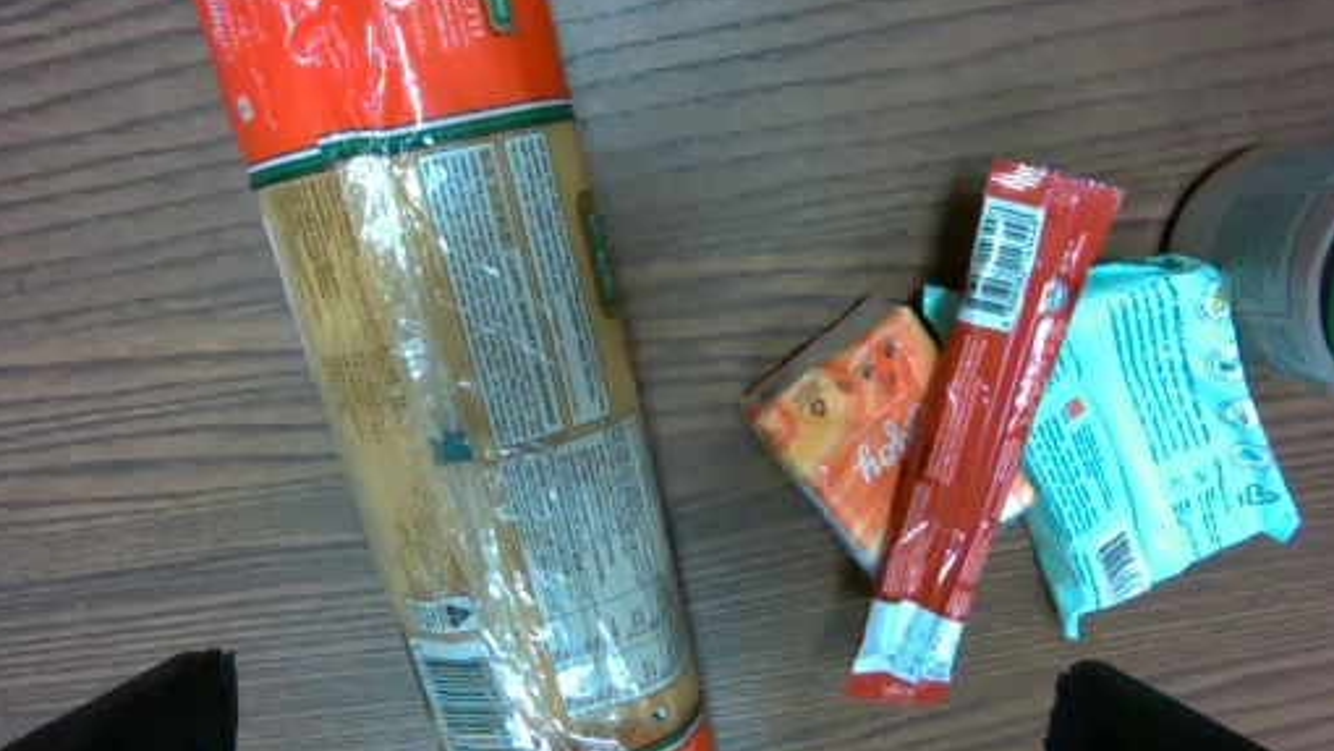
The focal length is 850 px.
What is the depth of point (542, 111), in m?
0.21
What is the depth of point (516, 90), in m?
0.20
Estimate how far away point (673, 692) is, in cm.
24.9
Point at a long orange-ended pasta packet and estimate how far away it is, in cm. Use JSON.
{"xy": [375, 22], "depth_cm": 19.1}
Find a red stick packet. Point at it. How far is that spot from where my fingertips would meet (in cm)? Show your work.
Where the fingertips would meet: at (647, 701), depth ≈ 9.5 cm
Red stick packet: at (1050, 210), depth ≈ 21.5 cm
Ahead = object depth − fingertip depth = 21.5 − 9.5 = 12.0 cm
Right of the fingertips ≈ 10.2 cm
Down from the fingertips ≈ -8.0 cm
Distance = √(ahead² + right² + down²) = √(12.0² + 10.2² + (-8.0)²) = 17.7 cm
